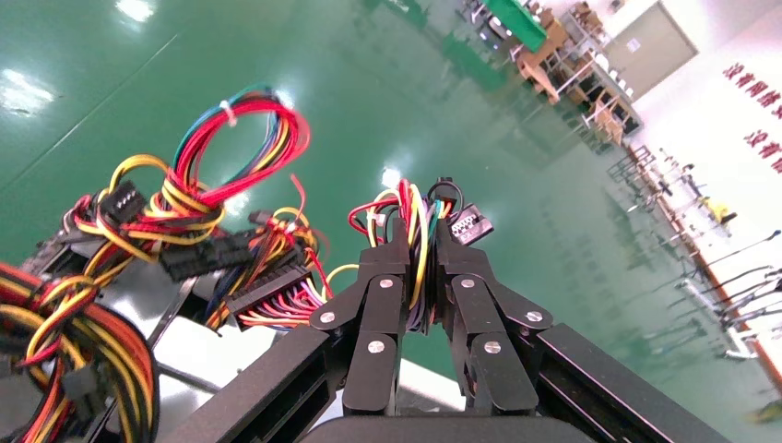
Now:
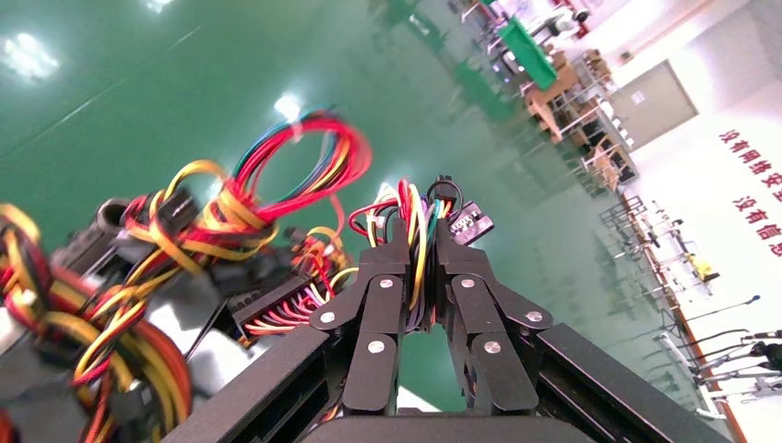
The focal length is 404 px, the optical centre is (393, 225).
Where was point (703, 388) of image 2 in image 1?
[731, 329]
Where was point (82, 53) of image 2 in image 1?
[64, 80]
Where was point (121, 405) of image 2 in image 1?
[74, 381]
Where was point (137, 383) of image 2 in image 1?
[92, 362]
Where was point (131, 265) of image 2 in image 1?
[87, 259]
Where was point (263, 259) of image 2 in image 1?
[216, 242]
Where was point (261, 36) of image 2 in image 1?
[239, 37]
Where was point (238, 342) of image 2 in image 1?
[206, 325]
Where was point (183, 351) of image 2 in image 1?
[145, 332]
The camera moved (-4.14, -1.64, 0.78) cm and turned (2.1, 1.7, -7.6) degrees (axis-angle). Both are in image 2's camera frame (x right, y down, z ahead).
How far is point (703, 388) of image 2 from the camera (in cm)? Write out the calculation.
Same point in image 1: (731, 329)
Lens distortion: small
With the camera's turn undone = (731, 329) rotated by (-2.1, -1.7, 7.6) degrees = (698, 385)
Shift in x = 698 - 703 = -5 px, too small to triangulate
Depth ~ 438.2 cm
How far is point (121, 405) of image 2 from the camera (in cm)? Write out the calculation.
Same point in image 1: (74, 381)
Lens distortion: small
With the camera's turn undone = (74, 381) rotated by (-2.1, -1.7, 7.6) degrees = (30, 356)
Shift in x = 30 - 121 = -91 px
Pixels from centre = 30 - 393 = -363 px
Depth = (focal length * move right - pixels from centre * move ahead) / shift = (404 * (-4.14) - (-363) * 0.78) / (-91) = (-1672.56 - (-283.14)) / (-91) = -1389.42 / (-91) = 15.3 cm
